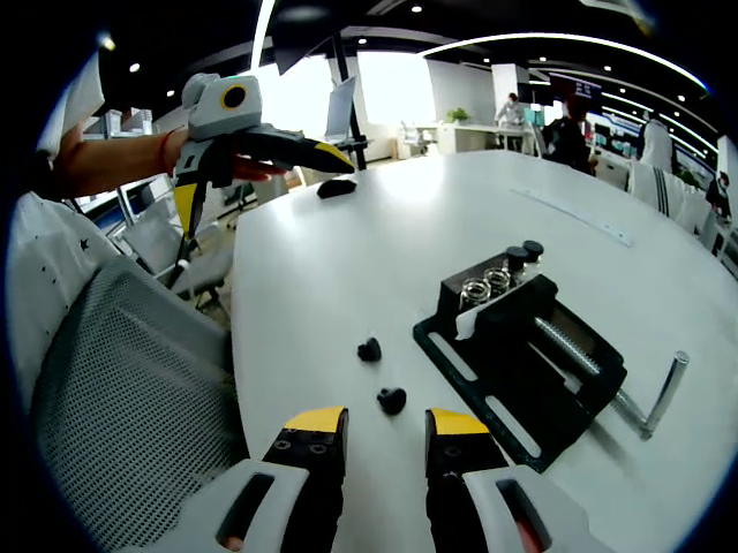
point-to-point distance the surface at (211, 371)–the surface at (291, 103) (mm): 4329
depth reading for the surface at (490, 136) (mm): 3391
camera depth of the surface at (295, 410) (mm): 161
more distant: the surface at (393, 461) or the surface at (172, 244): surface at (172, 244)
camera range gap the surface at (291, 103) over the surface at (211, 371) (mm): 2652
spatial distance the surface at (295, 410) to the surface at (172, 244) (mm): 1672
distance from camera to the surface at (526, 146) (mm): 3263
